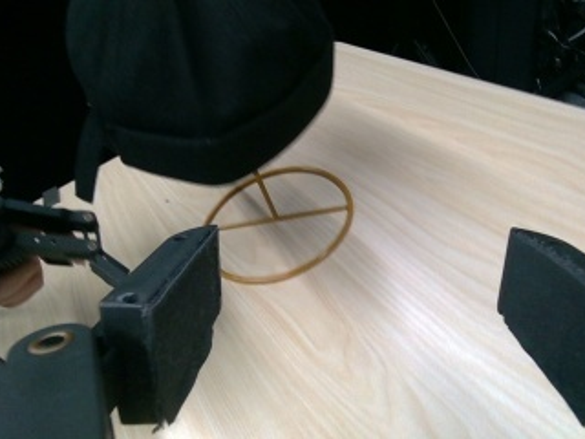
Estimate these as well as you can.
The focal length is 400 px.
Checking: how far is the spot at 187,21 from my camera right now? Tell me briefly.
Around 21.2 cm.
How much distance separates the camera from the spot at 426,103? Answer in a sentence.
It's 47.8 cm away.
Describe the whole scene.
A black cap is positioned over a golden-brown circular frame with inner bars, which sits on a light wood-grain table. Dark gripper jaws show at the left and right in the foreground, with another black mechanical part and a bit of a hand at the left edge. The background beyond the table is mostly dark.
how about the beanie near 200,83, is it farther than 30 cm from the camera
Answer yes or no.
No
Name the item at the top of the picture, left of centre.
It is a black fabric cap, similar to a brimless beanie.
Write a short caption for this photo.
A black cap hangs above a golden-brown ring-shaped stand on a pale wooden table, seen between dark gripper jaws.
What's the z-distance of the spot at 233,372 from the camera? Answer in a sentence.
The spot at 233,372 sits about 30.3 cm away.
